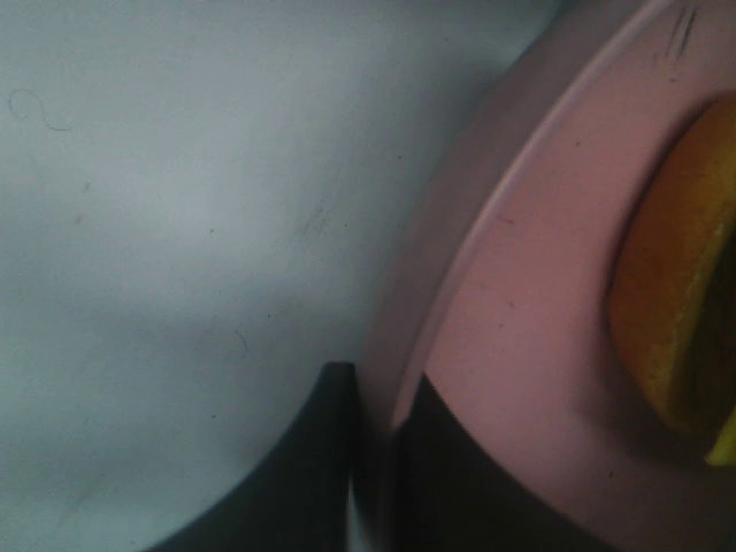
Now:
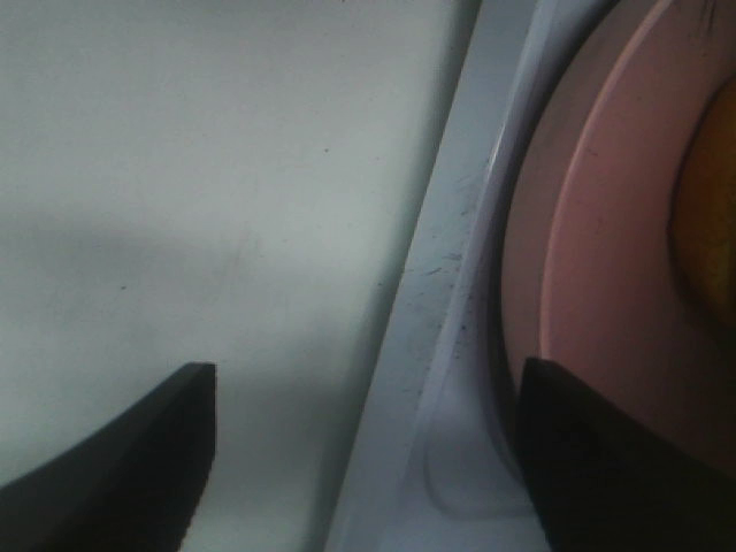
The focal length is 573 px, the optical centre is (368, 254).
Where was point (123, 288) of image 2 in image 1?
[216, 229]
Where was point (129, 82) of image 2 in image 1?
[268, 62]
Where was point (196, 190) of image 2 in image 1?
[293, 162]
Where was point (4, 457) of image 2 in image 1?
[83, 348]
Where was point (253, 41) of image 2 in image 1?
[368, 54]
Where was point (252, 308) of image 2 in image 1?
[308, 273]
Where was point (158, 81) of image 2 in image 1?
[290, 66]
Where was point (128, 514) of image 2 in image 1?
on the gripper
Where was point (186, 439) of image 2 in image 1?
on the gripper
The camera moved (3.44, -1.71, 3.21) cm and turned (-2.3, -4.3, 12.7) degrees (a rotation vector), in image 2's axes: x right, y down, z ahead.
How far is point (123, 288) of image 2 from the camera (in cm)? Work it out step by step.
Same point in image 1: (216, 229)
Lens distortion: small
Corrected for the turn = (216, 229) rotated by (2.3, 4.3, -12.7) degrees = (256, 236)
Disparity in x = 256 - 123 = 133 px
Pixels from centre = 256 - 368 = -112 px
Depth = (focal length · move right - pixels from centre · move ahead) / disparity = (573 · 3.44 - (-112) · 3.21) / 133 = (1971.12 - (-359.52)) / 133 = 2330.64 / 133 = 17.5 cm
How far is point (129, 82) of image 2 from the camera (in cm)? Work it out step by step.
Same point in image 1: (268, 62)
Lens distortion: small
Corrected for the turn = (268, 62) rotated by (2.3, 4.3, -12.7) degrees = (268, 61)
Disparity in x = 268 - 129 = 139 px
Pixels from centre = 268 - 368 = -100 px
Depth = (focal length · move right - pixels from centre · move ahead) / disparity = (573 · 3.44 - (-100) · 3.21) / 139 = (1971.12 - (-321)) / 139 = 2292.12 / 139 = 16.5 cm
